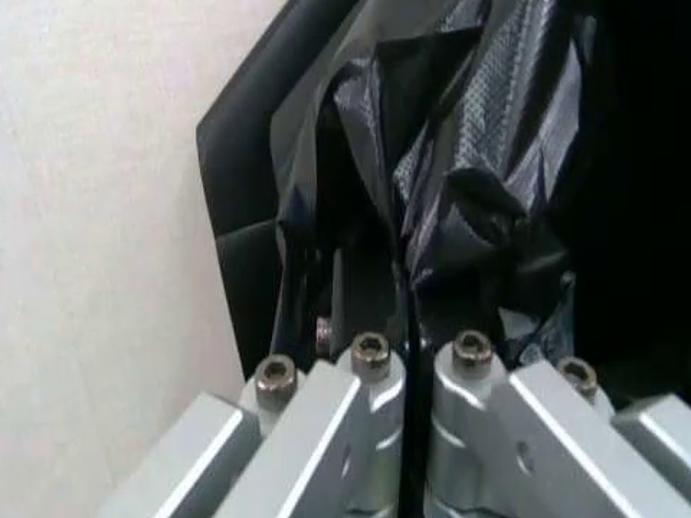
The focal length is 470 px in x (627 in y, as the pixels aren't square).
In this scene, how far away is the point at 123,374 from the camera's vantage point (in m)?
0.236

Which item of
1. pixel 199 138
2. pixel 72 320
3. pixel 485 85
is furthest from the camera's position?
pixel 72 320

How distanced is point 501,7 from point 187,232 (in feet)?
0.527

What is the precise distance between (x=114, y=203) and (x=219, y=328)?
0.220 feet

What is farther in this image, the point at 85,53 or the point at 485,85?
the point at 85,53

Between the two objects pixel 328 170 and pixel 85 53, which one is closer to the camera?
pixel 328 170

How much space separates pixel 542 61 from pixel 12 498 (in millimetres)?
288

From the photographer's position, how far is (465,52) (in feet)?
0.373

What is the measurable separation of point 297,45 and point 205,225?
0.083 metres

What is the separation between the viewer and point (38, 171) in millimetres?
200

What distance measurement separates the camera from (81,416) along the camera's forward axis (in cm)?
23.9

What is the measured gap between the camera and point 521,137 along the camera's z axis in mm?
111

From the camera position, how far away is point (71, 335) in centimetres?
22.5

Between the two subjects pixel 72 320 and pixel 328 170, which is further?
pixel 72 320

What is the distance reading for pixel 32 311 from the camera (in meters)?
0.218

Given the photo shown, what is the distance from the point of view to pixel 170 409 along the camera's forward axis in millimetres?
247

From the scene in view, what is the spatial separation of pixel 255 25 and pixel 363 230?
0.111 m

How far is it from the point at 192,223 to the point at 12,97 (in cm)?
8.1

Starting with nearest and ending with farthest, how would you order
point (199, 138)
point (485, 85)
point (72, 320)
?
point (485, 85) < point (199, 138) < point (72, 320)

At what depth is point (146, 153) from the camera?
20.6 cm

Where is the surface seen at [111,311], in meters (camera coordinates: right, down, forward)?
(-0.112, 0.019, 0.225)

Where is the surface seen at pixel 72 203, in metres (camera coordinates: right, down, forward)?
(-0.121, -0.019, 0.207)

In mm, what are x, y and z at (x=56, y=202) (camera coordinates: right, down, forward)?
(-127, -19, 205)
